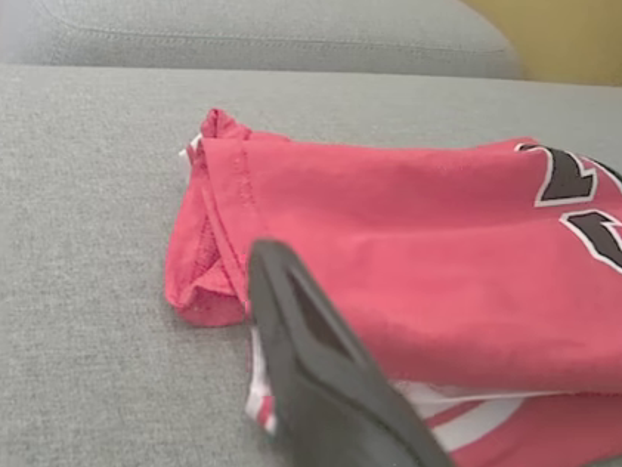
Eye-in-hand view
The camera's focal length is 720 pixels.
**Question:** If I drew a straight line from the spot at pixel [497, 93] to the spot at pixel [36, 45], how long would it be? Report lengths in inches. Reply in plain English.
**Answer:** Straight-line distance, the spot at pixel [497, 93] to the spot at pixel [36, 45]: 16.6 in.

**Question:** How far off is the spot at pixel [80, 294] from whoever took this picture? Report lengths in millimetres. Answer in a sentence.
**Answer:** The range from the camera to the spot at pixel [80, 294] is 270 mm.

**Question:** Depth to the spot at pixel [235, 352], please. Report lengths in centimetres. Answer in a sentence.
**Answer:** From the viewpoint of this photo, the spot at pixel [235, 352] is 26.9 cm away.

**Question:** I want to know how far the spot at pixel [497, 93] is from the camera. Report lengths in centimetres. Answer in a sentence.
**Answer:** From the viewpoint of this photo, the spot at pixel [497, 93] is 57.4 cm away.

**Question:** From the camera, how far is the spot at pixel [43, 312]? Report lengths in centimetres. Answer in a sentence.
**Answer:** Measured from the camera, the spot at pixel [43, 312] is 25.7 cm away.

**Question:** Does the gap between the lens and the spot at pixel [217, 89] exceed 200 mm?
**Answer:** Yes

